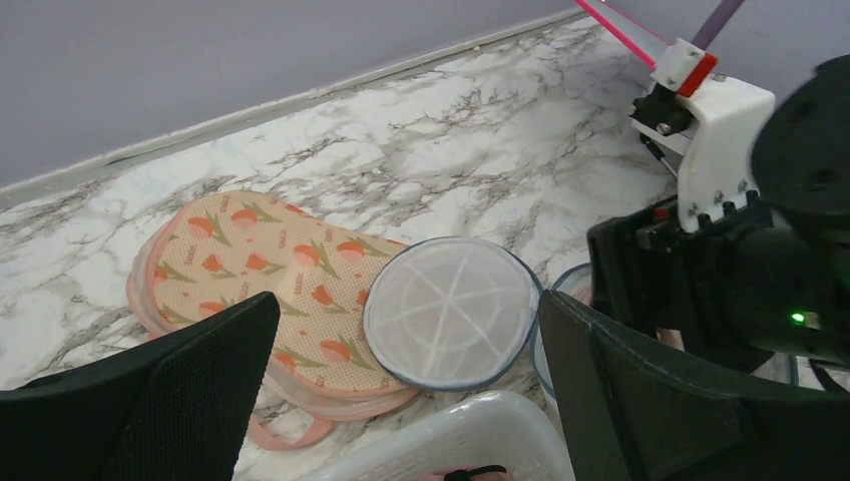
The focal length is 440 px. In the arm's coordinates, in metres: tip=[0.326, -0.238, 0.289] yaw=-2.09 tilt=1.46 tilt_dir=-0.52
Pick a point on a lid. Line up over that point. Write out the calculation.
Lid: pixel (449, 311)
Going straight down, the gripper lands at: (402, 440)
Offset right in the picture ~ 0.039 m
Offset up in the picture ~ 0.099 m
Picture right, in the arm's axes = (cos(yaw), sin(yaw)) = (cos(-2.09), sin(-2.09)) = (-0.496, -0.868)
Picture up, in the arm's axes = (-sin(yaw), cos(yaw)) = (0.868, -0.496)
Move = offset right * picture right + offset up * picture up = 0.039 * (-0.496, -0.868) + 0.099 * (0.868, -0.496) = (0.067, -0.083) m
Goal = tip + move = (0.326, -0.238) + (0.067, -0.083) = (0.393, -0.321) m
Length of the move = sqrt(0.067**2 + (-0.083)**2) = 0.107 m
Lined up to begin with (within 0.02 m)? 0.107 >= 0.02, so no
